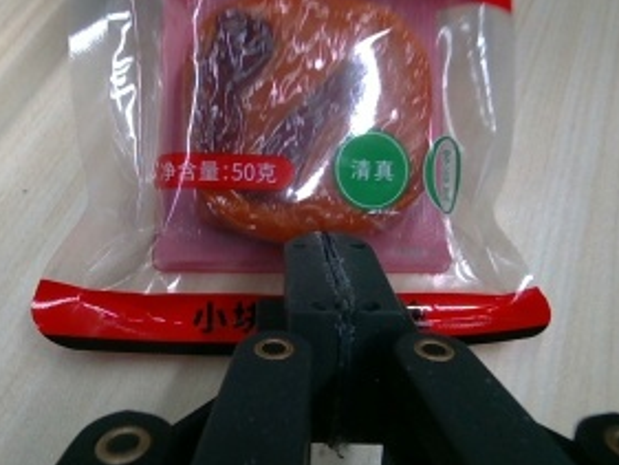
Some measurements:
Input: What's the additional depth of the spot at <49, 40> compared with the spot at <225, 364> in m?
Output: 0.029 meters.
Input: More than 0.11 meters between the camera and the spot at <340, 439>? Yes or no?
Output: No.
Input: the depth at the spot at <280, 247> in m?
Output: 0.097 meters.
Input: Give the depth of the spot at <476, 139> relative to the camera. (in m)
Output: 0.137 meters.
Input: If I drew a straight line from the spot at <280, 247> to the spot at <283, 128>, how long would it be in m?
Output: 0.025 meters.
